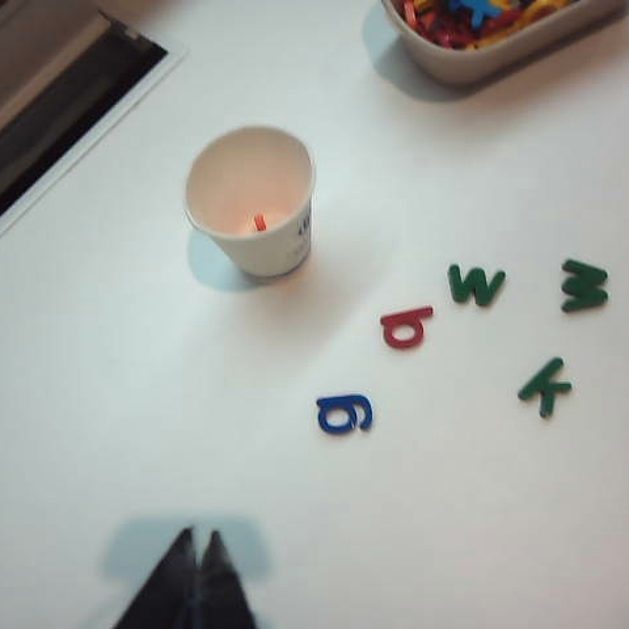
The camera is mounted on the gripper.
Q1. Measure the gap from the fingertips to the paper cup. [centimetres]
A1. 31

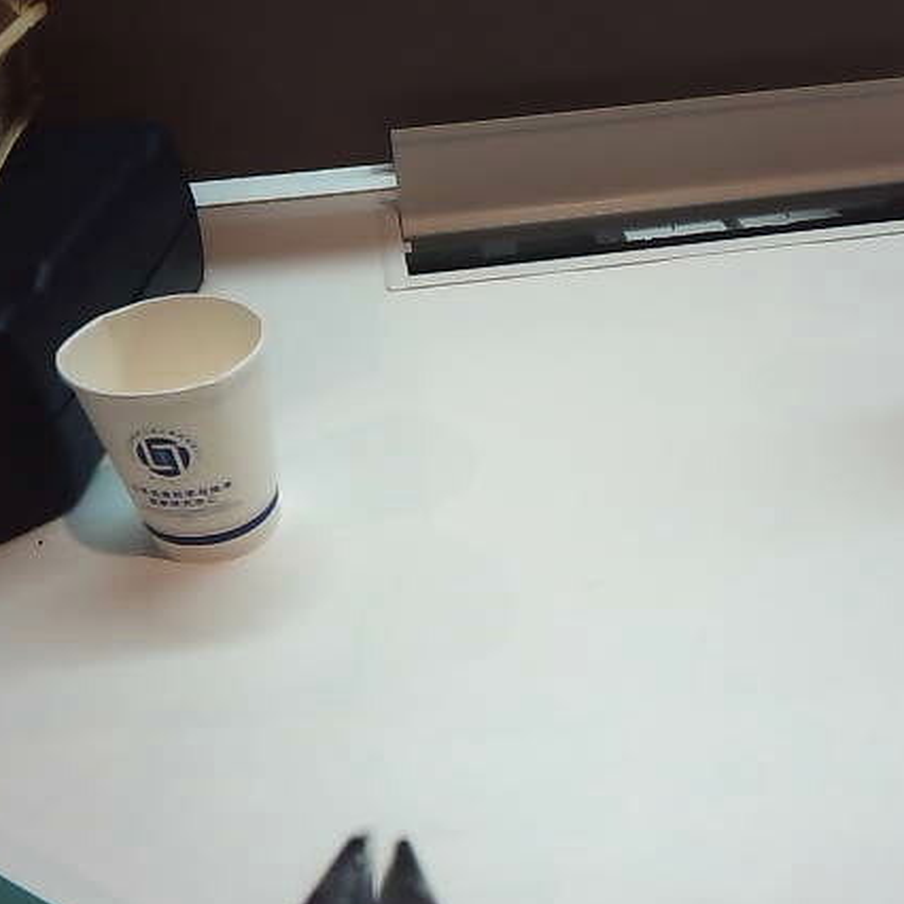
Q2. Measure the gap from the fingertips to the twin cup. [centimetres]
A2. 26

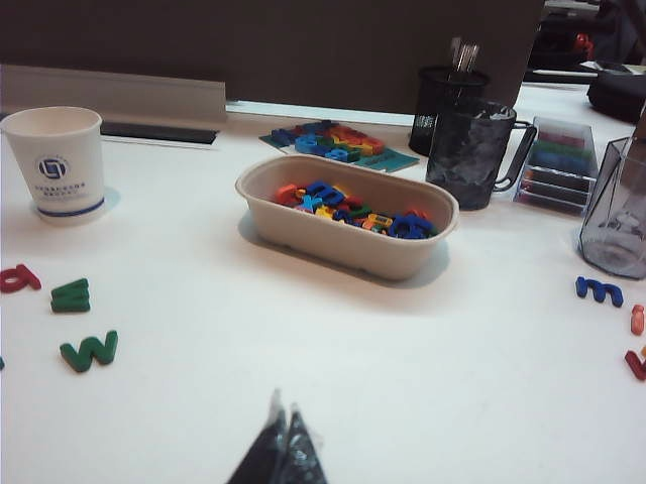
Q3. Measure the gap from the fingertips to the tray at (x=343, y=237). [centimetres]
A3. 26

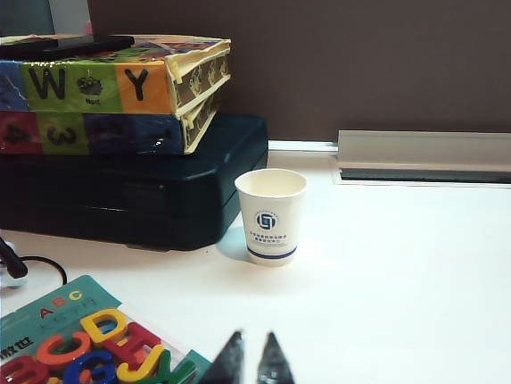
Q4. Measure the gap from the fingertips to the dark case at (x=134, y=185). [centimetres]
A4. 36

